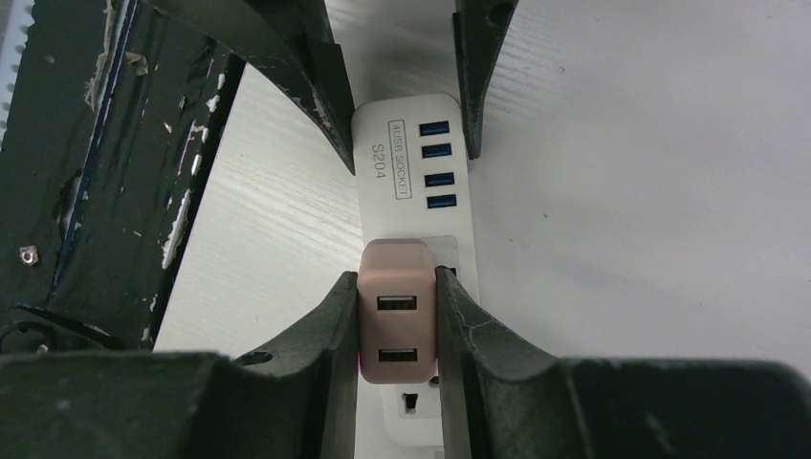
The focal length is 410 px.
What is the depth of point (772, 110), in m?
0.188
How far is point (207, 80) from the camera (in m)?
0.218
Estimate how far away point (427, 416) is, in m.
0.177
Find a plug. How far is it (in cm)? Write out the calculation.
Position in the image: (397, 320)
Edge pixels: (396, 239), (396, 383)
Size in pixels = 383 − 239 = 144 px
Real size ≈ 5.0 cm
Distance = focal length × real size ÷ size in pixels = 410 × 5.0 ÷ 144 = 14.2 cm
